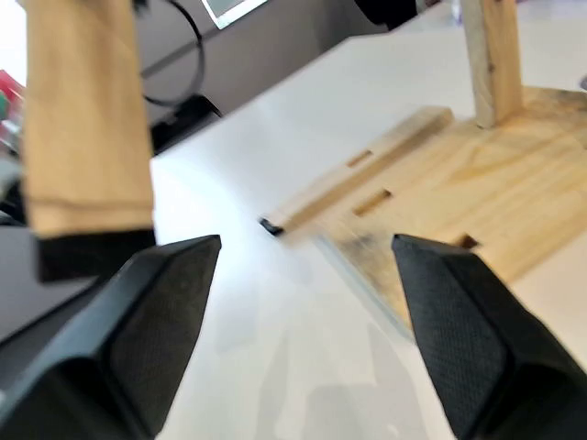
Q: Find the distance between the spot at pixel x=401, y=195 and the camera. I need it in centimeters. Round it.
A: 26 cm
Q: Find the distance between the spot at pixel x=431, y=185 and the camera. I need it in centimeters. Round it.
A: 25 cm
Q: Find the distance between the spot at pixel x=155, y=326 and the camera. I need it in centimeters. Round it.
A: 6 cm
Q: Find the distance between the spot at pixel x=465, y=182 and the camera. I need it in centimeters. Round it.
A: 23 cm
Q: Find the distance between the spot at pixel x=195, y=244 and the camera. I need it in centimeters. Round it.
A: 8 cm
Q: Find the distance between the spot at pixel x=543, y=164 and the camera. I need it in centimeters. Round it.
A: 21 cm
